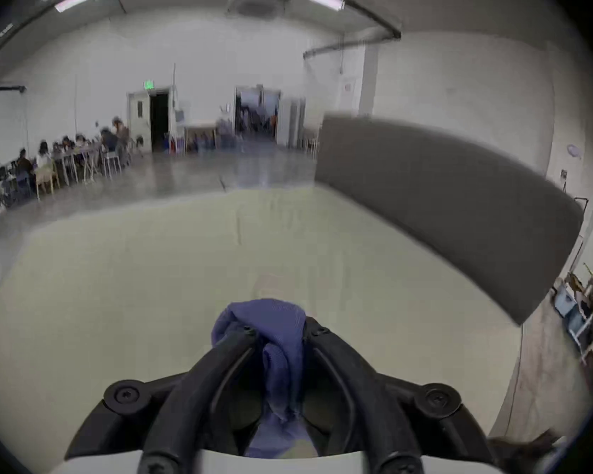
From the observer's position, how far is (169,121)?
4.803 meters

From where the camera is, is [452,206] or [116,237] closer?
[116,237]

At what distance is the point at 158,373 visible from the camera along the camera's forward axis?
0.824 ft

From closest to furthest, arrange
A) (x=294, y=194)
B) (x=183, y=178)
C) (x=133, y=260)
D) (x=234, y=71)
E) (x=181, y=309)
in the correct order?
1. (x=181, y=309)
2. (x=133, y=260)
3. (x=294, y=194)
4. (x=183, y=178)
5. (x=234, y=71)

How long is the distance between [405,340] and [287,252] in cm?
41.0

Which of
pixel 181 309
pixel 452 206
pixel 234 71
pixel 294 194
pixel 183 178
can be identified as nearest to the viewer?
pixel 181 309

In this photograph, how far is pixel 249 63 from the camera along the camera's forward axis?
16.008 ft

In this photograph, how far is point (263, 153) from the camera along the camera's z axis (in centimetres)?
507.8

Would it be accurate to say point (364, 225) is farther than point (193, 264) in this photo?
Yes

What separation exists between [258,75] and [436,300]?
7483 mm

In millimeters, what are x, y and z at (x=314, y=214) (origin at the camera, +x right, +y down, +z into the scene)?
(79, -95, 858)

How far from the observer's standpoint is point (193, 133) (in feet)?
17.139

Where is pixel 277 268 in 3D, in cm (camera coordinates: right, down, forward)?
(-5.1, 8.8, 54.8)

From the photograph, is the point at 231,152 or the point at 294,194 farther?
the point at 231,152

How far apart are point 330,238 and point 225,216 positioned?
1.337ft

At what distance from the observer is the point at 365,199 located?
3.473ft

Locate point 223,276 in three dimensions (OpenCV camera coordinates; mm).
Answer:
(-186, 104, 490)

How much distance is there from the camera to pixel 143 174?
9.914 ft

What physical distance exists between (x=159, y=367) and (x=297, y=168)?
4170 mm

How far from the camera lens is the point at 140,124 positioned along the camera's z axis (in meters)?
4.372

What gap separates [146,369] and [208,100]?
7116 mm

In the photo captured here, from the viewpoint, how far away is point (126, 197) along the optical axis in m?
2.170

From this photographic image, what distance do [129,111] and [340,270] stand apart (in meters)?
7.433
